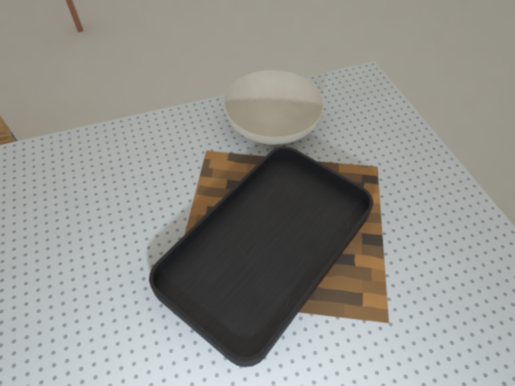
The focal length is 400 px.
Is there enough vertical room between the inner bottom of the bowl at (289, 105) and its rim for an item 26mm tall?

Yes.

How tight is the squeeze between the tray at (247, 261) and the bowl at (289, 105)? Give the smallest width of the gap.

9mm.

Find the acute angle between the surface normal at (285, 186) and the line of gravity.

0°.

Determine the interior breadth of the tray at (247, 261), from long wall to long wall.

215mm.

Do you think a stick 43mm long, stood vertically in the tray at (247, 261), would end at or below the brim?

No.

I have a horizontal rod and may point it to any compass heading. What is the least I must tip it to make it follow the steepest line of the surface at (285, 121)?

0°.

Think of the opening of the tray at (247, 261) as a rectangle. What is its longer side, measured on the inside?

373mm.

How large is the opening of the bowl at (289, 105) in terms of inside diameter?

210mm.

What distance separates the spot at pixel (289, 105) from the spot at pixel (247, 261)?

409mm.

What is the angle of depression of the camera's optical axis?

54°.

